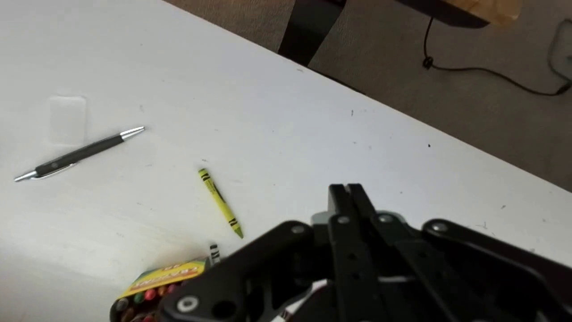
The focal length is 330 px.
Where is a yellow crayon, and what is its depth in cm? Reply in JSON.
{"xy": [203, 173], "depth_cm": 37.4}
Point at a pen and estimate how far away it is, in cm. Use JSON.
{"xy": [66, 161], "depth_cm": 34.9}
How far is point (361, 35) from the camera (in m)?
1.26
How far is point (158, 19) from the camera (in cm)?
38.4
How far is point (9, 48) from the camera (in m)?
0.35
